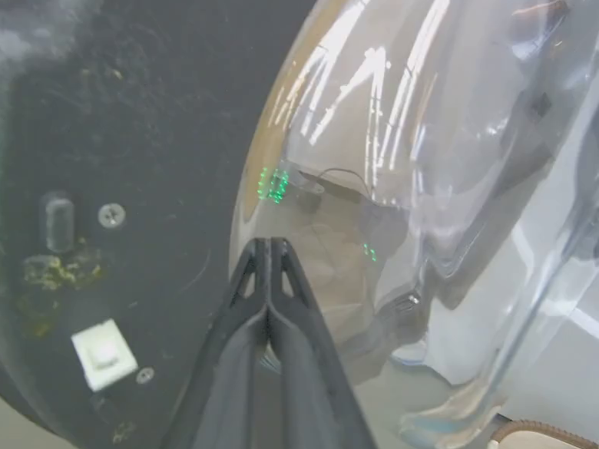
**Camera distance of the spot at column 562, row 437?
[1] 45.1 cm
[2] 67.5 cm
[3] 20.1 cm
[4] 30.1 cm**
1

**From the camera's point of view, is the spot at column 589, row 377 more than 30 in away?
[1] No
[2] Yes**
1

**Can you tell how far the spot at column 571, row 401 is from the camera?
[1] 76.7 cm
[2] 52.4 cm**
2

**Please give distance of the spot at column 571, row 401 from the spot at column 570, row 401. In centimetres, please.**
0.3 cm

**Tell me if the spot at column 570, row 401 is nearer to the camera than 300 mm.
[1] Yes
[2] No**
2

